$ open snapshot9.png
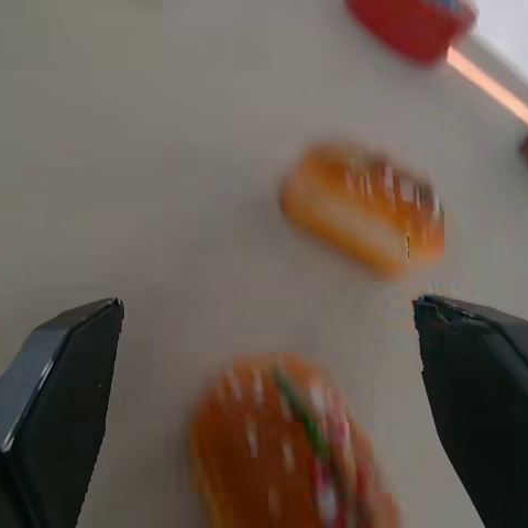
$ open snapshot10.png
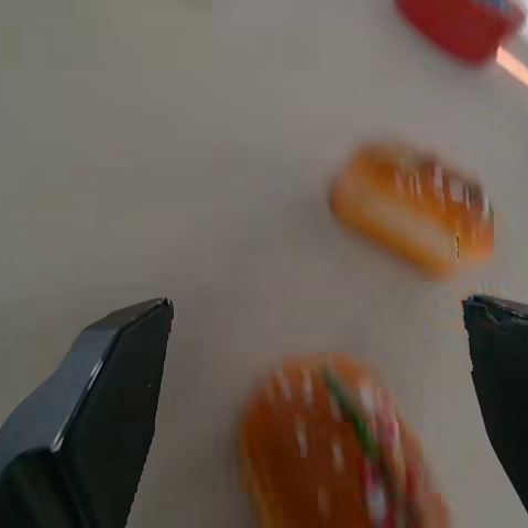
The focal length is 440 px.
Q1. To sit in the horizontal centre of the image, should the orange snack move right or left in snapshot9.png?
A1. left

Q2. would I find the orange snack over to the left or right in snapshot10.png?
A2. right

